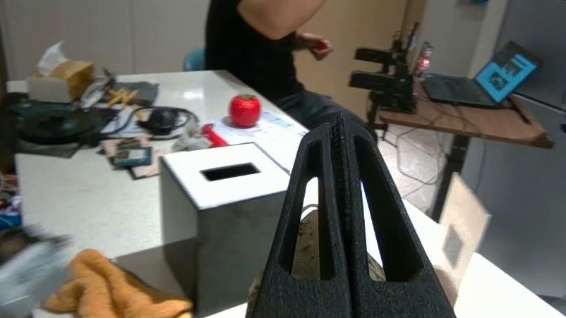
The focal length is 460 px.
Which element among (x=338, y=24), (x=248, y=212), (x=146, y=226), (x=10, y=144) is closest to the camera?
(x=248, y=212)

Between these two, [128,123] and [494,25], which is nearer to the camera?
[128,123]

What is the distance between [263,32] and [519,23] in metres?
1.030

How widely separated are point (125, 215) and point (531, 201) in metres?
1.473

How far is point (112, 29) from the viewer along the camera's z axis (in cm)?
220.6

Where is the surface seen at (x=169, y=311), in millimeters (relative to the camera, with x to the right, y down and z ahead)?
(-126, 170, 510)

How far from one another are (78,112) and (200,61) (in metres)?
0.686

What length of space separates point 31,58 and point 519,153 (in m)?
2.130

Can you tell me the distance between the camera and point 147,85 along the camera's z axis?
1.274 meters

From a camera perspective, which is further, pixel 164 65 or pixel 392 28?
pixel 392 28

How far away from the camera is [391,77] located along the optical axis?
141.3 cm

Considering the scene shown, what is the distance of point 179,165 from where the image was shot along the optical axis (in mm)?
571

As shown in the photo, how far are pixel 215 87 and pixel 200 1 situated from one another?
3.921 feet

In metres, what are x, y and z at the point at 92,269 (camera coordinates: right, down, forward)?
(-0.241, 0.140, 0.581)

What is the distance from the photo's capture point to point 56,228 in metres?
0.704

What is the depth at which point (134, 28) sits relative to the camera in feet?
7.382

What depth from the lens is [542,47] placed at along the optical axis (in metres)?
1.607

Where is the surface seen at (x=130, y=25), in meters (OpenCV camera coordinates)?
(-0.750, -0.657, 2.233)

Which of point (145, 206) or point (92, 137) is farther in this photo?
point (92, 137)

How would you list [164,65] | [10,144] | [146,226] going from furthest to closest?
[164,65] > [10,144] > [146,226]

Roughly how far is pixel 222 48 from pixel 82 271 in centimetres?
107.5

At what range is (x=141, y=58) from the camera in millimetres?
2328

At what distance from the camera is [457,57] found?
3754 mm
